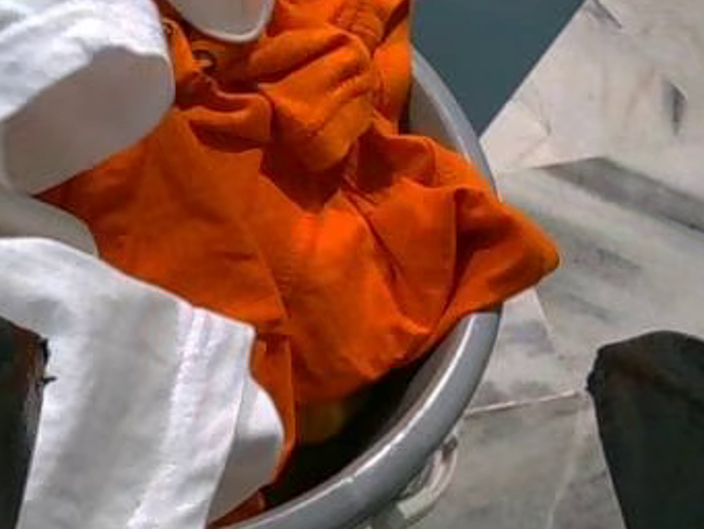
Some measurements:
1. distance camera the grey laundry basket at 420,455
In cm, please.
It's about 27.2 centimeters away.
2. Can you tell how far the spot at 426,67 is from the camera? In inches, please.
Depth: 15.5 inches.
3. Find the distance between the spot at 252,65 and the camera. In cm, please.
It's 30.7 centimeters away.
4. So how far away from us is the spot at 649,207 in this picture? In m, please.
Maybe 1.212 meters.
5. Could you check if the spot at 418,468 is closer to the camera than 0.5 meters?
yes
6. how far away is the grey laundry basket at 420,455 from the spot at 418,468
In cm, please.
I get 0.4 centimeters.
